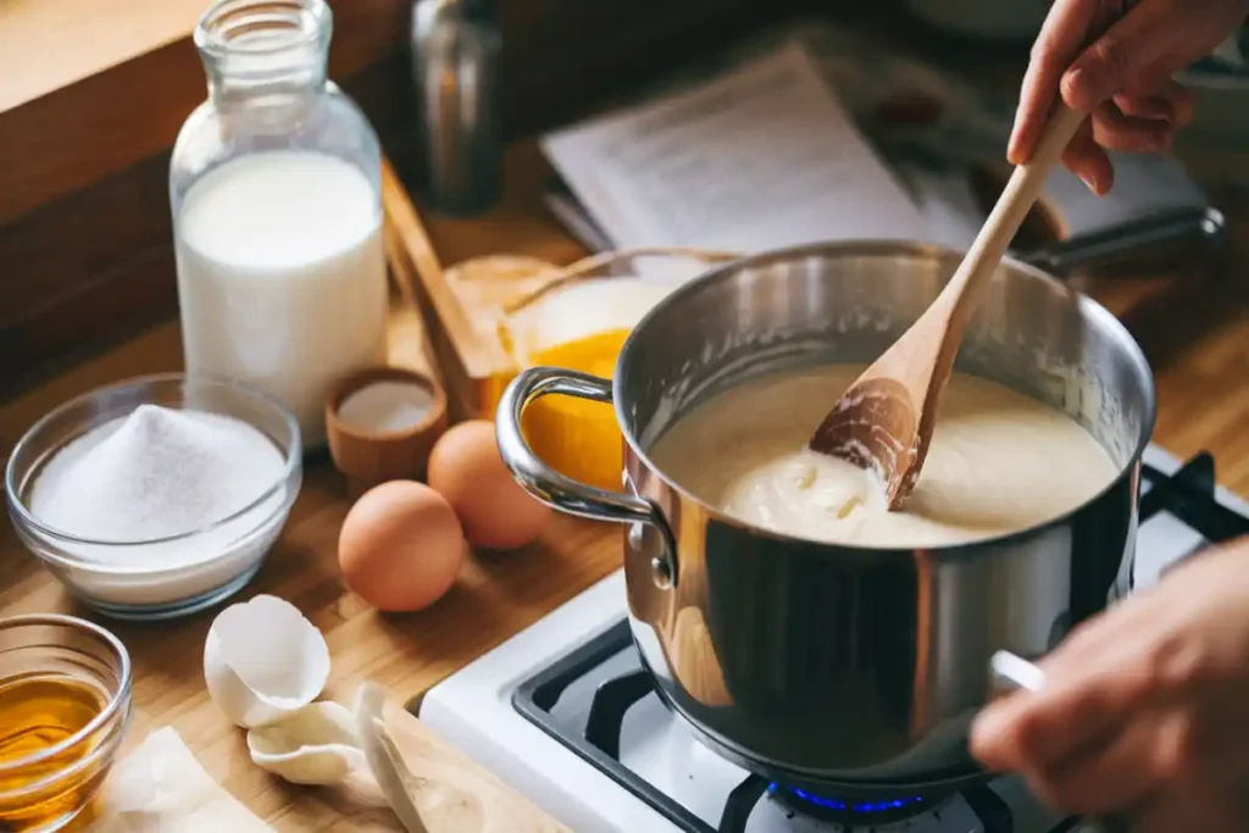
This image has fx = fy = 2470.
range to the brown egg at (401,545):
36.9 in
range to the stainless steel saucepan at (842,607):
30.3 in
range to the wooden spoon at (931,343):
34.5 in
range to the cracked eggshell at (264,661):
35.6 in
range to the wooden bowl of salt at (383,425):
40.3 in
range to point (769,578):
30.5 in
